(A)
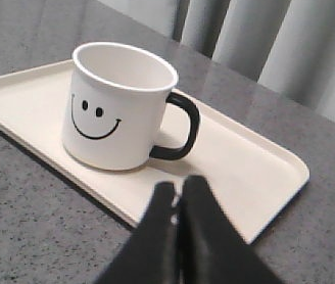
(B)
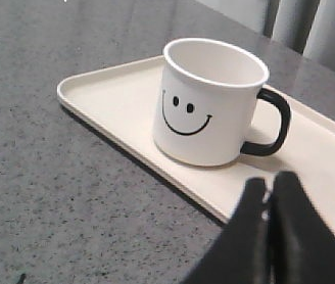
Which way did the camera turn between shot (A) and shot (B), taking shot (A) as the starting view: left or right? left
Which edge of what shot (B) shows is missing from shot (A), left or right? left
